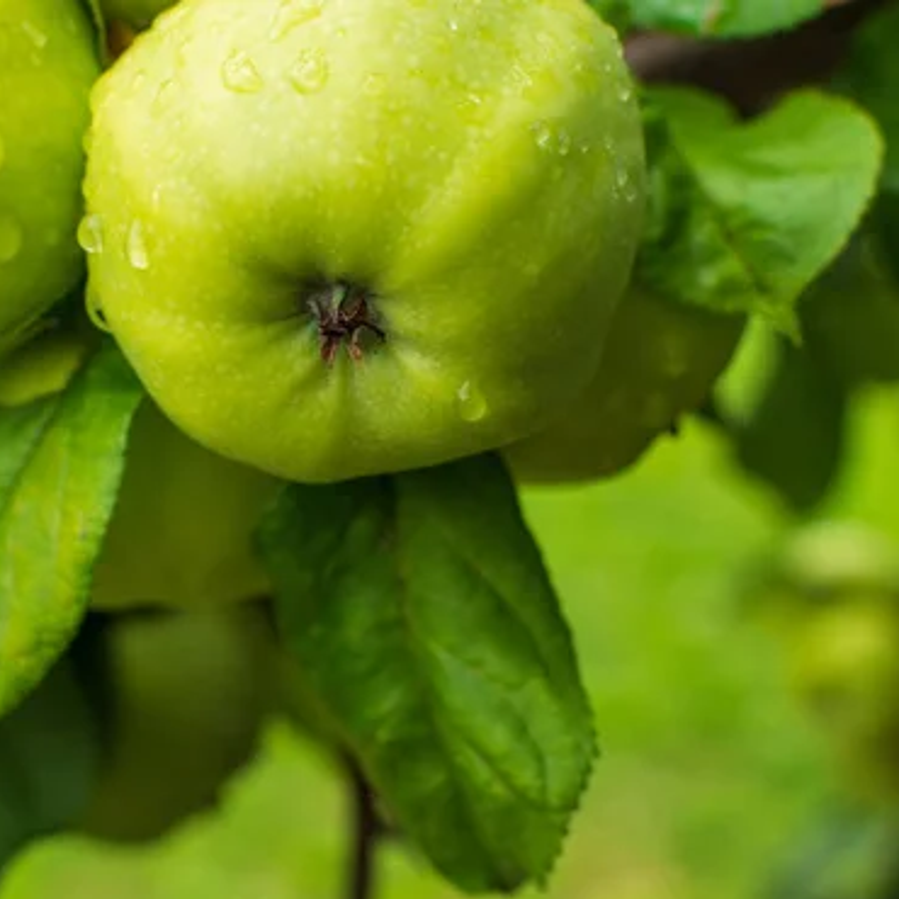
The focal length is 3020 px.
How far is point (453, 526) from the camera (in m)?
0.410
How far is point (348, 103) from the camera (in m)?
0.360
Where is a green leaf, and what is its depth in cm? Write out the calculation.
Location: (440, 659)
Endpoints: (358, 479), (543, 878)
Size in pixels = sqrt((543 - 358)**2 + (878 - 479)**2) = 440 px
Physical size ~ 6.0 cm
Depth = focal length * physical size / size in pixels = 3020 * 6.0 / 440 = 41.2 cm
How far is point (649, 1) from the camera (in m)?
0.420
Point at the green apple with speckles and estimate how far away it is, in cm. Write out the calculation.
Location: (632, 392)
Endpoints: (526, 482), (717, 314)
Size in pixels = sqrt((717 - 526)**2 + (482 - 314)**2) = 254 px
Physical size ~ 3.5 cm
Depth = focal length * physical size / size in pixels = 3020 * 3.5 / 254 = 41.6 cm
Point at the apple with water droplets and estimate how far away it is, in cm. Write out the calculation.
Location: (181, 523)
Endpoints: (171, 606), (188, 438)
Size in pixels = sqrt((188 - 171)**2 + (606 - 438)**2) = 169 px
Physical size ~ 2.4 cm
Depth = focal length * physical size / size in pixels = 3020 * 2.4 / 169 = 42.9 cm
